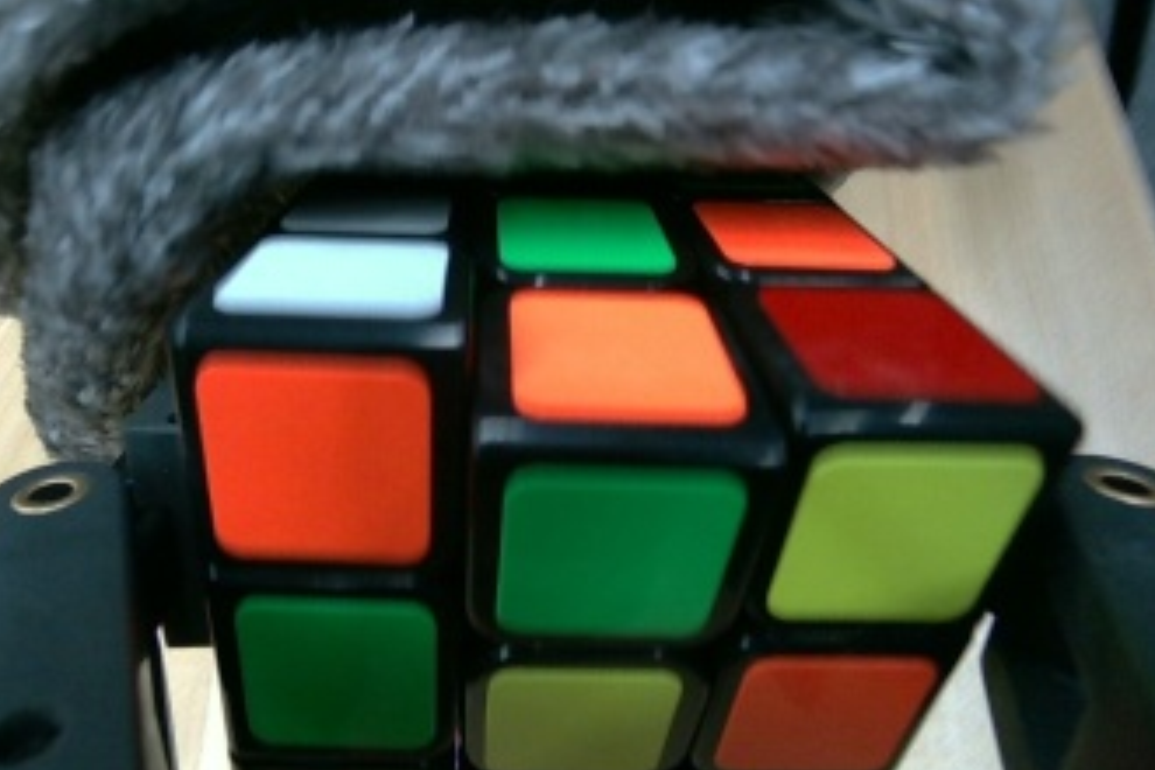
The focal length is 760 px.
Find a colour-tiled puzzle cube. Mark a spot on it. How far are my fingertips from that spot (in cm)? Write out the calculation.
Where the fingertips would meet: pixel (558, 374), depth ≈ 11.2 cm
Colour-tiled puzzle cube: pixel (607, 533), depth ≈ 5.8 cm
Ahead = object depth - fingertip depth = 5.8 - 11.2 = -5.4 cm
Right of the fingertips ≈ -0.1 cm
Down from the fingertips ≈ 1.1 cm
Straight-line distance = √(ahead² + right² + down²) = √((-5.4)² + (-0.1)² + 1.1²) = 5.5 cm
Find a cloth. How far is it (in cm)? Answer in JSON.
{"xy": [449, 61], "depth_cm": 8.1}
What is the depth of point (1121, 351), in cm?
18.7
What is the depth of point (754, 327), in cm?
6.3
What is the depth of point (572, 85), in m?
0.08
